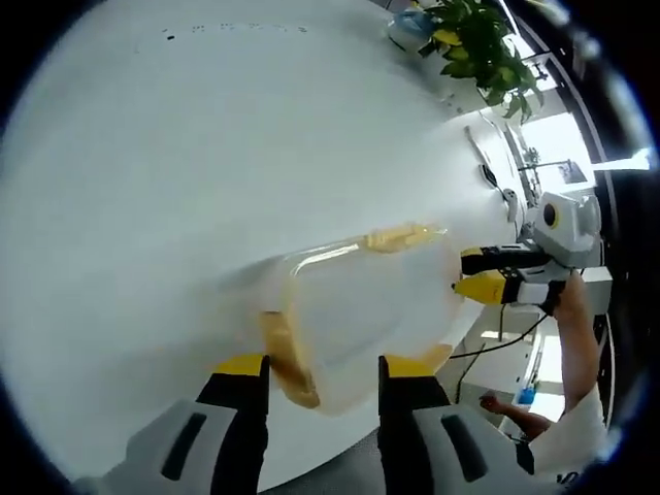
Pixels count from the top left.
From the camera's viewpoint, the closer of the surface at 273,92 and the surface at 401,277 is the surface at 273,92.
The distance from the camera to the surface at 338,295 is 20.2 centimetres.
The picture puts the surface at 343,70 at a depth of 23.8 centimetres.
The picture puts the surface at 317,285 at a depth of 19.2 centimetres.
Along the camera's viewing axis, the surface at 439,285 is 29.0 centimetres out.
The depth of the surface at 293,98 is 19.3 centimetres.
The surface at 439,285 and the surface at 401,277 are 9.1 centimetres apart.
